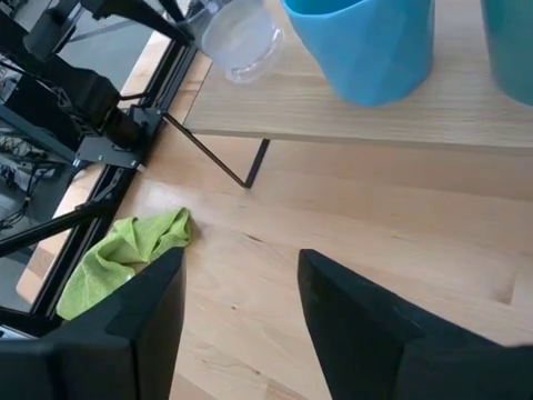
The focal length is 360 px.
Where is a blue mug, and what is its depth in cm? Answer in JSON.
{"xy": [366, 37], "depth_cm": 21.5}
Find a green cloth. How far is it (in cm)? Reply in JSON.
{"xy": [140, 239], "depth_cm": 52.6}
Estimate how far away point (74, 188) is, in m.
0.75
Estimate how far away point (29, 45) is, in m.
0.29
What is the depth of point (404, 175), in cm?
38.5
